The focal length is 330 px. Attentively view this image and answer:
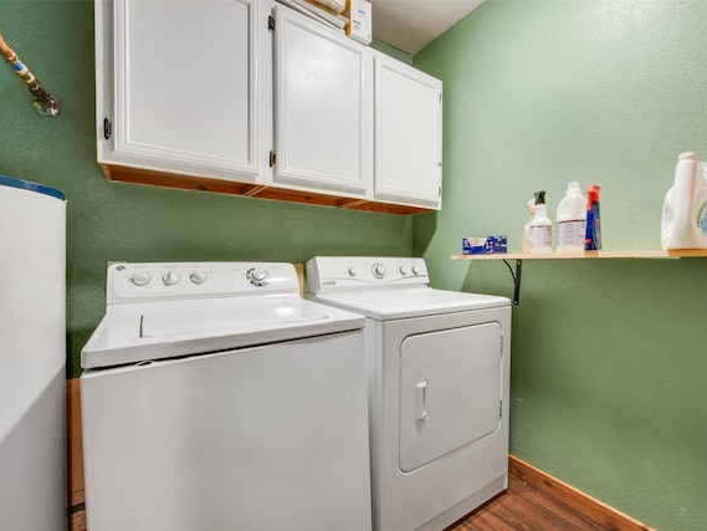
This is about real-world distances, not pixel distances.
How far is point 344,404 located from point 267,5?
5.31 feet

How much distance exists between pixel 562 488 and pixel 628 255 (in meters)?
1.15

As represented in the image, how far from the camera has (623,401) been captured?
1327 millimetres

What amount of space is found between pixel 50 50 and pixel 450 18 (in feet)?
6.55

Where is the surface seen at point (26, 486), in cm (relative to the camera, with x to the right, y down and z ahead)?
(-96, 65, 101)

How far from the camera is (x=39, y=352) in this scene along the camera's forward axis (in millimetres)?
1060

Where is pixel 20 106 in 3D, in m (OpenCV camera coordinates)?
(-1.29, -0.62, 1.32)

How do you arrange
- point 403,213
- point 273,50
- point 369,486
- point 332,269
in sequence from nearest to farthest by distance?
1. point 369,486
2. point 273,50
3. point 332,269
4. point 403,213

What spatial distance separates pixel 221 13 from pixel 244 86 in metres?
0.27

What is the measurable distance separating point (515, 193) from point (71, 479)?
236 cm

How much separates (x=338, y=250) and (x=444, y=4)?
1.52 metres

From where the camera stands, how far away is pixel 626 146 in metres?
1.30

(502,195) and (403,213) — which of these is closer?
(502,195)

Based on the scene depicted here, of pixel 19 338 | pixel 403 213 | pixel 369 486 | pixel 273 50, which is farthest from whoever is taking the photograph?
pixel 403 213

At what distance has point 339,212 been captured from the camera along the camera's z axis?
80.9 inches

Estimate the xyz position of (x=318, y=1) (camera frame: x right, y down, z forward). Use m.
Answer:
(-0.16, -1.23, 1.56)

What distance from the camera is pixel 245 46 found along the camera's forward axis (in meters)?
1.37

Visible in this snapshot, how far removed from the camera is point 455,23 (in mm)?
2017

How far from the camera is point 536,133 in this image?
64.1 inches

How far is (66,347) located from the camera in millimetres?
1412

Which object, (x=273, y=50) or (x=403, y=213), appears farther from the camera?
(x=403, y=213)

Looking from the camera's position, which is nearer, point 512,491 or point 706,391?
point 706,391

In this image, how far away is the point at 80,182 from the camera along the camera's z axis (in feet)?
4.66
